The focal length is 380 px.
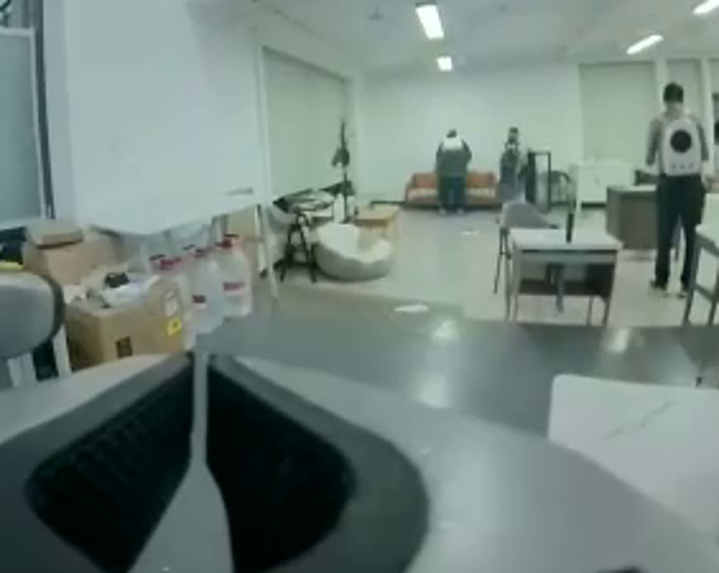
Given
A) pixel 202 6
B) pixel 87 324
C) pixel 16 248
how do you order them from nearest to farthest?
pixel 87 324 < pixel 16 248 < pixel 202 6

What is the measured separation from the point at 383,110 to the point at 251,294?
5568 millimetres

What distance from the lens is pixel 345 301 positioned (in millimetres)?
3315

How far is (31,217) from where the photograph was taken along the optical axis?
1.758m

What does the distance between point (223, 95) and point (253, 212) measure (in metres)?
1.176

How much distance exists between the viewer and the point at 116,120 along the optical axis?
6.300 ft

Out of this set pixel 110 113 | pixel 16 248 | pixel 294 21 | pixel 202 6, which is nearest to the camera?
pixel 16 248

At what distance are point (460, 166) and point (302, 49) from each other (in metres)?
3.813

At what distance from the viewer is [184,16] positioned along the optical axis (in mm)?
2291

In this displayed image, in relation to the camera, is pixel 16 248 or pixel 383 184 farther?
pixel 383 184

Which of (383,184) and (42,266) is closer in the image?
(42,266)

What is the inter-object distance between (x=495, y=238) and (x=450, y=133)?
7.943 feet

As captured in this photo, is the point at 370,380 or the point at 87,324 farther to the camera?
the point at 370,380

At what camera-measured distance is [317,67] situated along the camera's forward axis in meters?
5.079

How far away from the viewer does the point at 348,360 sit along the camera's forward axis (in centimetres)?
219.9

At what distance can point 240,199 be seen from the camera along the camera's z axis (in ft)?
7.956

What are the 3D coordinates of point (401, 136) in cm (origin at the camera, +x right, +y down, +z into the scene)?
(90.4, -274.0, 709.3)

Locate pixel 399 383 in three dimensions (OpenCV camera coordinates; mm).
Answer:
(197, 466, 1999)

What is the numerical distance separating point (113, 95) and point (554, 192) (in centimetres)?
731.1

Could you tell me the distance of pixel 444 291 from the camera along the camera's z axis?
3810 millimetres

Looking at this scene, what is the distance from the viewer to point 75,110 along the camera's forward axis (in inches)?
63.22

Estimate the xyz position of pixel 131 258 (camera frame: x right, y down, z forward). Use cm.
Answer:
(-123.1, -9.8, 187.3)

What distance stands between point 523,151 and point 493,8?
330.5 centimetres
